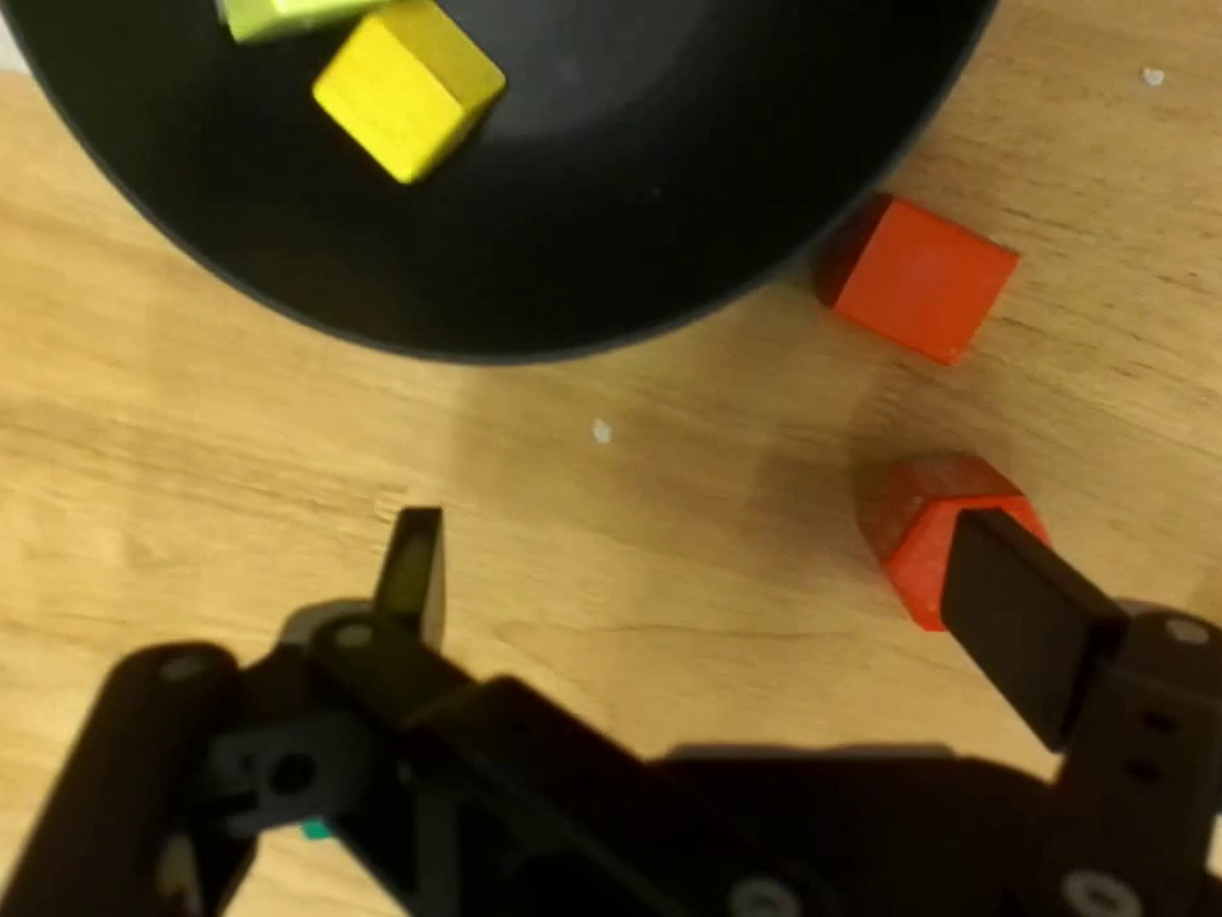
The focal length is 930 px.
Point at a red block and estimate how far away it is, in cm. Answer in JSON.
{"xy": [937, 485], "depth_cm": 22.0}
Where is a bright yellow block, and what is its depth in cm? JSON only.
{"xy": [406, 87], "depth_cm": 19.7}
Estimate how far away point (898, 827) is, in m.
0.086
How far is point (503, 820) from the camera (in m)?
0.085
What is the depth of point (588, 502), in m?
0.250
